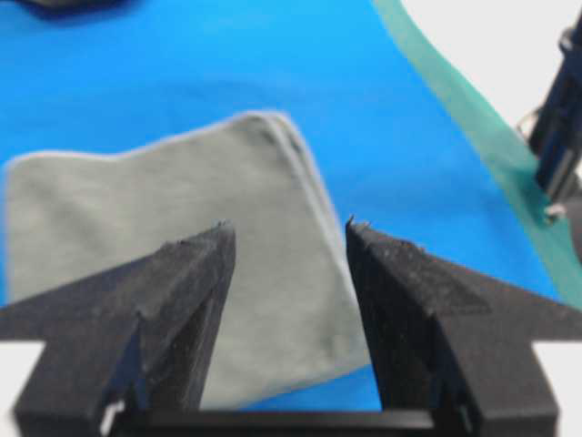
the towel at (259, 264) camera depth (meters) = 0.404
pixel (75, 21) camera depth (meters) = 0.583
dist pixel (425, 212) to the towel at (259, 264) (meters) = 0.131
